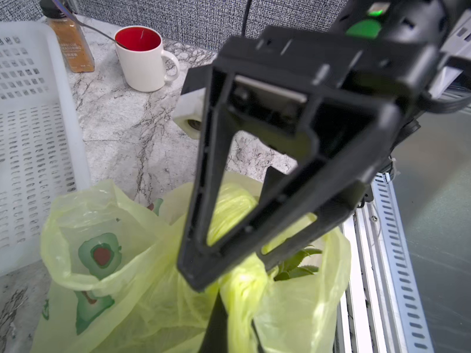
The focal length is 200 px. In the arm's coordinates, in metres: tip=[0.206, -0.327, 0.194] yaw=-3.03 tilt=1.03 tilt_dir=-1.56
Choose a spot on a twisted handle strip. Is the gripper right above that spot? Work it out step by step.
Twisted handle strip: at (240, 287)
Going straight down, the gripper lands at: (205, 302)
Error right in the picture ≈ 0.003 m
Error up in the picture ≈ 0.000 m
Picture right, in the arm's axes = (cos(yaw), sin(yaw)) = (cos(-3.03), sin(-3.03)) = (-0.994, -0.111)
Picture up, in the arm's axes = (-sin(yaw), cos(yaw)) = (0.111, -0.994)
Move = error right × picture right + error up × picture up = 0.003 × (-0.994, -0.111) + 0.000 × (0.111, -0.994) = (-0.003, 0.000) m
New position = tip + move = (0.206, -0.327) + (-0.003, 0.000) = (0.203, -0.327) m
Length of the move = √((-0.003)² + 0.000²) = 0.003 m
Lined up (within 0.02 m)? 0.003 < 0.02, so yes
